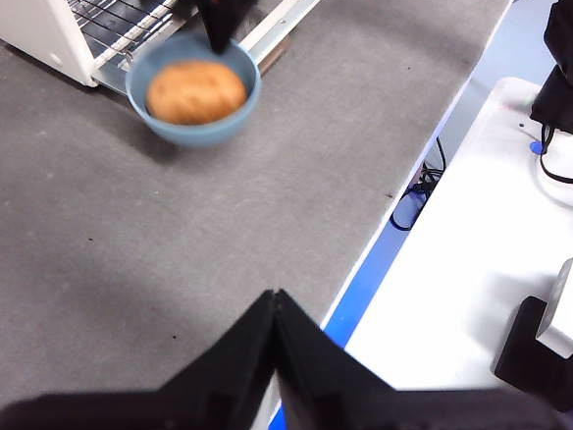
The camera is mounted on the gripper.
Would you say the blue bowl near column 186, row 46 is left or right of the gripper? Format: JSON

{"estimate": "left"}

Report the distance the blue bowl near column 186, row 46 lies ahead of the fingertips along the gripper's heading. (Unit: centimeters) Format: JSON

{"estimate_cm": 40.4}

